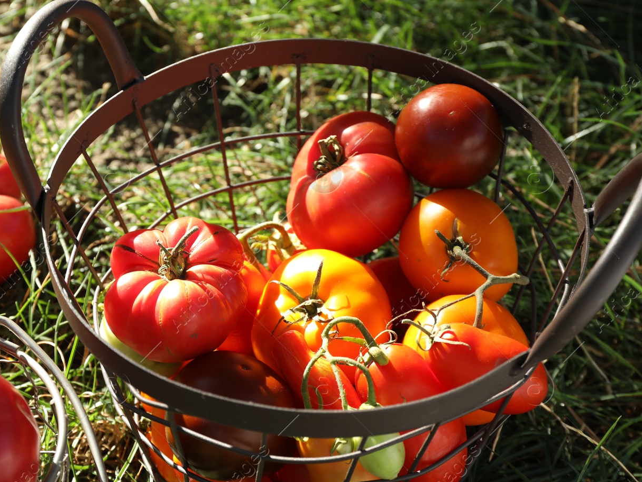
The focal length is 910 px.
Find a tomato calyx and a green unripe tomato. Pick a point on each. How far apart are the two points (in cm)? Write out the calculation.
Tomato calyx: at (464, 256), depth ≈ 47.2 cm
Green unripe tomato: at (134, 355), depth ≈ 47.4 cm
Offset in the image plane ≈ 17.9 cm
Depth offset = 47.4 - 47.2 = 0.2 cm
Total distance = sqrt(offset in the image plane^2 + depth offset^2) = sqrt(17.9^2 + 0.2^2) = 17.9 cm
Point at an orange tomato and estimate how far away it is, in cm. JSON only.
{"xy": [332, 294], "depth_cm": 48.2}
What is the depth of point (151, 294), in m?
0.45
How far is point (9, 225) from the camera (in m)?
0.61
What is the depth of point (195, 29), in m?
0.79
